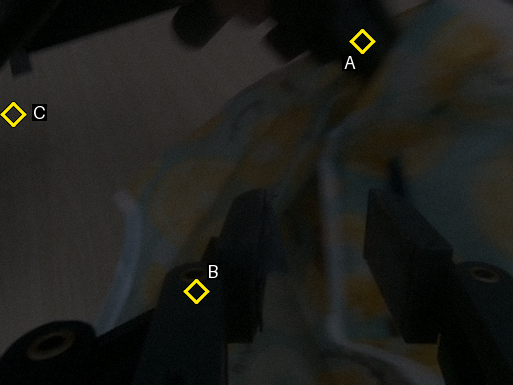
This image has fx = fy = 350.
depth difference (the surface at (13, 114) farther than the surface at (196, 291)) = 32.8cm
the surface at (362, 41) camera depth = 18.6cm
